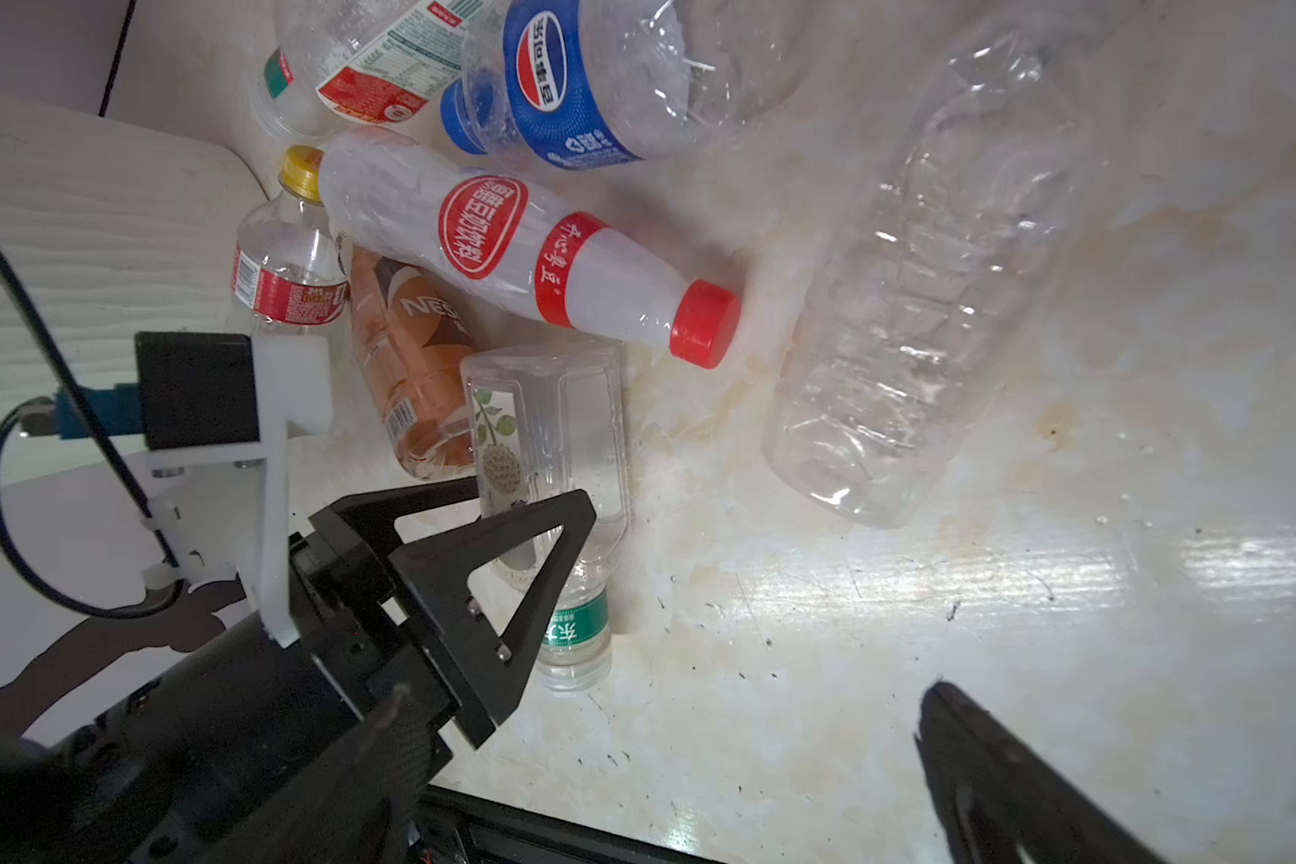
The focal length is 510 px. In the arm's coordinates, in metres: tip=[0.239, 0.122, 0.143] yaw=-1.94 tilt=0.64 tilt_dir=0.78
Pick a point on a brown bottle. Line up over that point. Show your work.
Brown bottle: pixel (411, 335)
Spot straight below the gripper: (852, 492)
Offset right in the picture ≈ -0.208 m
Offset up in the picture ≈ 0.053 m
Picture right, in the arm's axes = (cos(yaw), sin(yaw)) = (cos(-1.94), sin(-1.94)) = (-0.361, -0.933)
Picture up, in the arm's axes = (-sin(yaw), cos(yaw)) = (0.933, -0.361)
Move = offset right * picture right + offset up * picture up = -0.208 * (-0.361, -0.933) + 0.053 * (0.933, -0.361) = (0.125, 0.175) m
New position = tip + move = (0.239, 0.122) + (0.125, 0.175) = (0.364, 0.297) m
Length of the move = sqrt(0.125^2 + 0.175^2) = 0.215 m
Lined up before the move (within 0.02 m)? 0.215 >= 0.02, so no
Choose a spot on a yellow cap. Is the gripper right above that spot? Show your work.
Yellow cap: pixel (304, 158)
Spot straight below the gripper: (852, 492)
Offset right in the picture ≈ -0.309 m
Offset up in the picture ≈ 0.145 m
Picture right, in the arm's axes = (cos(yaw), sin(yaw)) = (cos(-1.94), sin(-1.94)) = (-0.361, -0.933)
Picture up, in the arm's axes = (-sin(yaw), cos(yaw)) = (0.933, -0.361)
Move = offset right * picture right + offset up * picture up = -0.309 * (-0.361, -0.933) + 0.145 * (0.933, -0.361) = (0.247, 0.236) m
New position = tip + move = (0.239, 0.122) + (0.247, 0.236) = (0.486, 0.358) m
Length of the move = sqrt(0.247^2 + 0.236^2) = 0.342 m
Lined up (within 0.02 m)? 0.342 >= 0.02, so no
